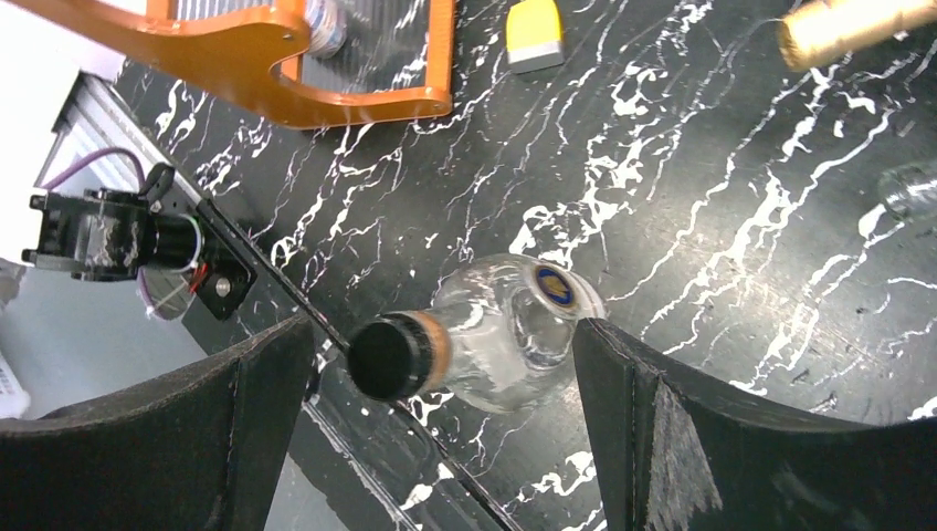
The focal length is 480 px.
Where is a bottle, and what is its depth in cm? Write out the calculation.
Location: (908, 181)
Edge pixels: (907, 164), (907, 220)
Span in pixels = 220 - 164 = 56 px
Physical span ≈ 3.0 cm
Distance = focal length × physical span / span in pixels = 480 × 3.0 / 56 = 25.7 cm
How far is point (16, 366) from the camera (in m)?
0.674
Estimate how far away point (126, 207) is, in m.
0.435
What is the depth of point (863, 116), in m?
0.316
